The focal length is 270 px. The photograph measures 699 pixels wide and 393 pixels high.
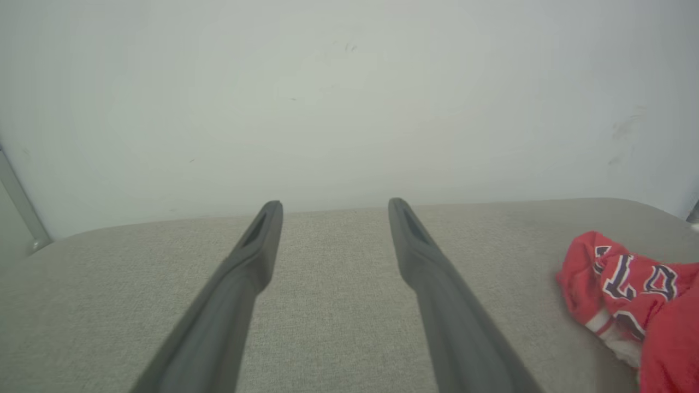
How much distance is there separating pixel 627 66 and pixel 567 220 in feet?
1.61

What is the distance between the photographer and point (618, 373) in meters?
0.20

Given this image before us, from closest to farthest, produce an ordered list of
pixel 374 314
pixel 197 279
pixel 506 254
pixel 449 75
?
pixel 374 314 < pixel 197 279 < pixel 506 254 < pixel 449 75

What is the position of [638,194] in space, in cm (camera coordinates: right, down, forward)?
(89.0, 1.7, 77.7)

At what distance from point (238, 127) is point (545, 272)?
0.53 m

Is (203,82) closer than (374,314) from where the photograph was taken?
No

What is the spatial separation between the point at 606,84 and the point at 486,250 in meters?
0.60

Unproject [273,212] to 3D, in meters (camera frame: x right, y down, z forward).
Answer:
(-0.026, 0.008, 0.093)

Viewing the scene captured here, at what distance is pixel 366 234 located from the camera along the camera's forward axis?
0.37 m

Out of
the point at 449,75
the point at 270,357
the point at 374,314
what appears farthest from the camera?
the point at 449,75

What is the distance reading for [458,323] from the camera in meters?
0.06

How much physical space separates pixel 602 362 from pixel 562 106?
59.1 centimetres

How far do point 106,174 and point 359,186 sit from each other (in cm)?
50.7

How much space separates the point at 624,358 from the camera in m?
0.21

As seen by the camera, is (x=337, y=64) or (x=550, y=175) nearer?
(x=337, y=64)

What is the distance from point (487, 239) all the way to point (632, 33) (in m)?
0.65

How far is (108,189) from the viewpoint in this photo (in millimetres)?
526

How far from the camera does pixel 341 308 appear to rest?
0.26 metres

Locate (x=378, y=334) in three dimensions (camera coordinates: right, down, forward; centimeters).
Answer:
(2.7, 12.7, 23.3)

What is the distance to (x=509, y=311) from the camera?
10.10 inches

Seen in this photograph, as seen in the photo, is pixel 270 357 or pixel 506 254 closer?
pixel 270 357

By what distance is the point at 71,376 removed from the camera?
0.631 feet

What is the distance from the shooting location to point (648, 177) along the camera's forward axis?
756mm
